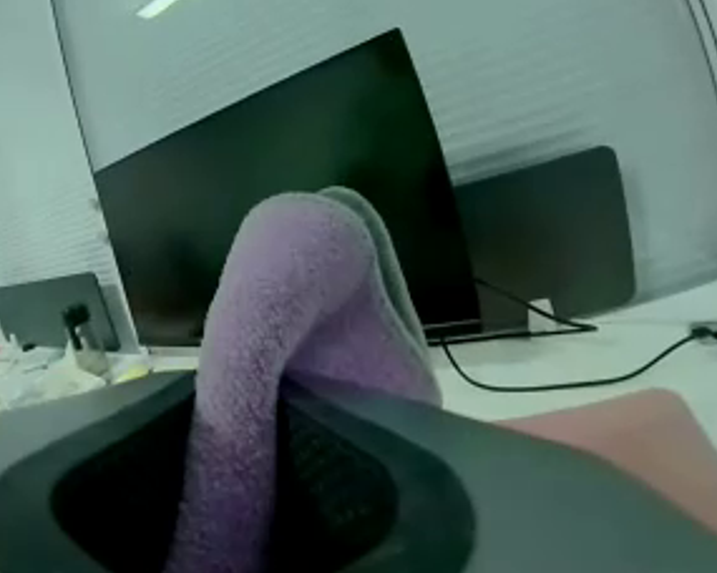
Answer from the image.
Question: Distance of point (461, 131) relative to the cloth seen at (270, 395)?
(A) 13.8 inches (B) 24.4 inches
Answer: B

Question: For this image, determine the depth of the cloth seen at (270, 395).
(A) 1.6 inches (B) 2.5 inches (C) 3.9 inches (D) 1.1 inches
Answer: C

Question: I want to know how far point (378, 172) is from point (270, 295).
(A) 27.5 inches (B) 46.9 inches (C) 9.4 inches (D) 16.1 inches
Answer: D

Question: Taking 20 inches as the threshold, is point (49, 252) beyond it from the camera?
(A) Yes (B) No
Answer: A

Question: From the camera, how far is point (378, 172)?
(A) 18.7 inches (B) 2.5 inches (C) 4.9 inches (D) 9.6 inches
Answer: A

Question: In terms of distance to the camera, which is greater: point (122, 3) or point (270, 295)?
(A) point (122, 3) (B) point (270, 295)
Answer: A

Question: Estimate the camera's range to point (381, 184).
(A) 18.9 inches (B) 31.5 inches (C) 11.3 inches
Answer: A

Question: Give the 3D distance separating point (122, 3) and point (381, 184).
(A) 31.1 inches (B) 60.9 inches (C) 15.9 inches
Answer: A

